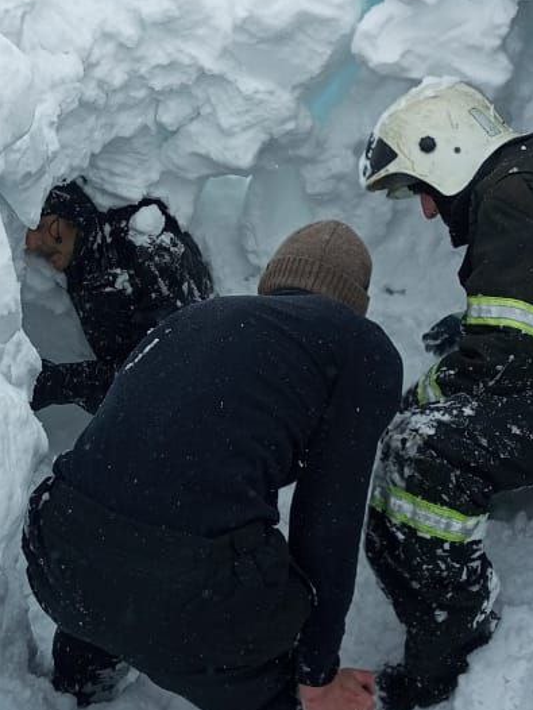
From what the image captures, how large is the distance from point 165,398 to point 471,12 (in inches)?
61.6

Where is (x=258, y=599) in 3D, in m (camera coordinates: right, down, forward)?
(-0.02, 0.45, 2.25)

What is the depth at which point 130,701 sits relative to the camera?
3.04m

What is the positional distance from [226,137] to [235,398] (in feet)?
4.49

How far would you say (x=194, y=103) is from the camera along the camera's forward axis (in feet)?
11.1

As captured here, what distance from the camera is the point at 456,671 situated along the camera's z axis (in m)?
2.91

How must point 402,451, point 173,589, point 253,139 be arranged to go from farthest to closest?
point 253,139 > point 402,451 > point 173,589

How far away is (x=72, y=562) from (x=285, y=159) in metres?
1.76

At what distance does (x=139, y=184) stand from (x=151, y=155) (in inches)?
3.6

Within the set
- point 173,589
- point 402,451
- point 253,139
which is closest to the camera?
point 173,589

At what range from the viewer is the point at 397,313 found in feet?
12.8

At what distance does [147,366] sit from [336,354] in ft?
1.23

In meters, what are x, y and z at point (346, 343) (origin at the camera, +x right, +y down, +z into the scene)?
(0.16, -0.02, 2.36)

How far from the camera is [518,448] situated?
280cm

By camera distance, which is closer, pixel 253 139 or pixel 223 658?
pixel 223 658

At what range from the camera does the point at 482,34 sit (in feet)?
10.6

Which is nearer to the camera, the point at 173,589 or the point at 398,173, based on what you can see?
the point at 173,589

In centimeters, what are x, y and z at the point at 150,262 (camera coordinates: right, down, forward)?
(-33, -27, 342)

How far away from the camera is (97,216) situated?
11.5 ft

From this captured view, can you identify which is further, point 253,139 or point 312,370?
point 253,139

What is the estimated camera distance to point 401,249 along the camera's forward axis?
3885 mm

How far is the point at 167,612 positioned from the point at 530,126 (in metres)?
2.10

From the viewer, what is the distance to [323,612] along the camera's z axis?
96.2 inches
